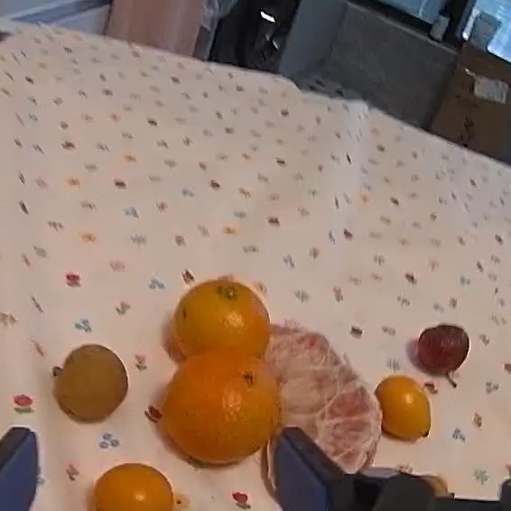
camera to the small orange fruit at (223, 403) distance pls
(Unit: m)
0.227

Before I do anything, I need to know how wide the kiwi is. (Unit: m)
0.027

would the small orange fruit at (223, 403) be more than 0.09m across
no

